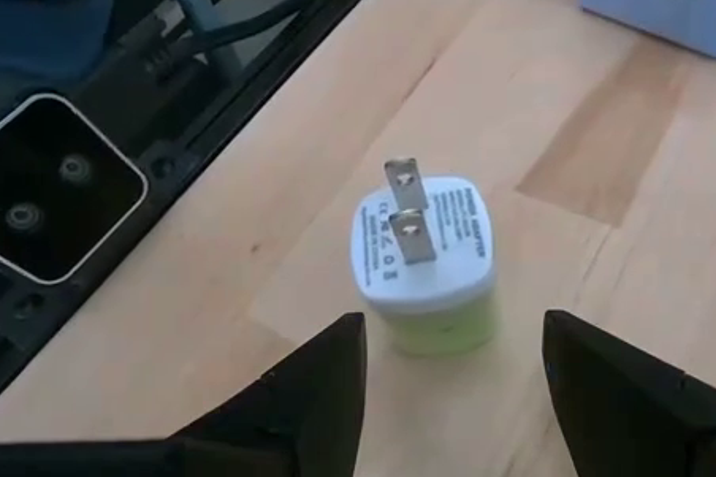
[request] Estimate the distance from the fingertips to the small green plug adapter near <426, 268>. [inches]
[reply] ~0.6 inches
